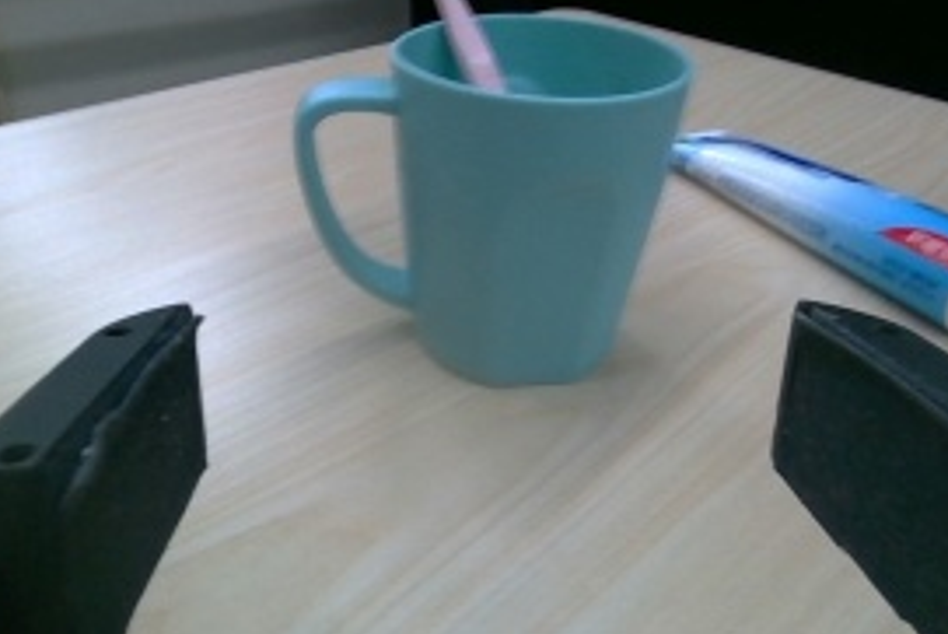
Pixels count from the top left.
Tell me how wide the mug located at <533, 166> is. ~11.0 cm.
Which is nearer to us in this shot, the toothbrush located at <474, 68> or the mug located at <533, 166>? The mug.
